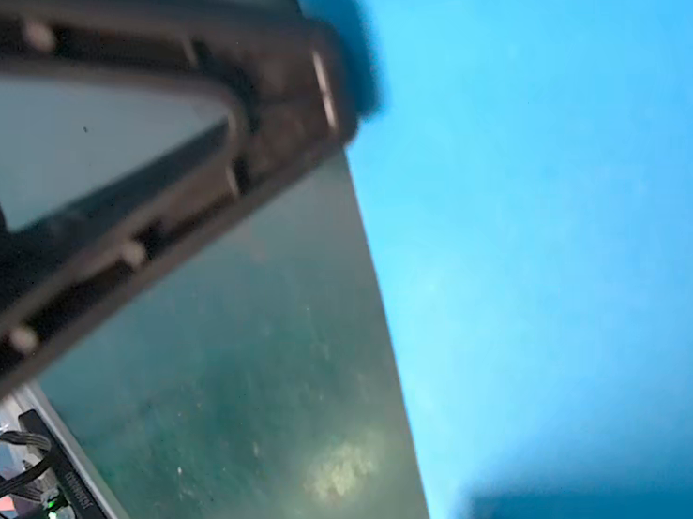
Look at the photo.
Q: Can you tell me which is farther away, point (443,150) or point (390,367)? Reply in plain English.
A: Looks like point (390,367).
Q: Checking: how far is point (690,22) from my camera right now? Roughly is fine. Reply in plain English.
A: I'd say 4 centimeters.
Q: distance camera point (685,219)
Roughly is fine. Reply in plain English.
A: The camera is 5 centimeters from point (685,219).
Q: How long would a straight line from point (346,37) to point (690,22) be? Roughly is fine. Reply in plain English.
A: Estimated: 5 centimeters.
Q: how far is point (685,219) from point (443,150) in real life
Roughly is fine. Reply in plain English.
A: My estimate is 3 centimeters.
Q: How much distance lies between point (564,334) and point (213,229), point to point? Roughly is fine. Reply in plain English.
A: It's about 4 centimeters.
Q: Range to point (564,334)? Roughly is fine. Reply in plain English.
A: About 7 centimeters.
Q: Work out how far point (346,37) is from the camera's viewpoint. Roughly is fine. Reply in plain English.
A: The depth is 8 centimeters.
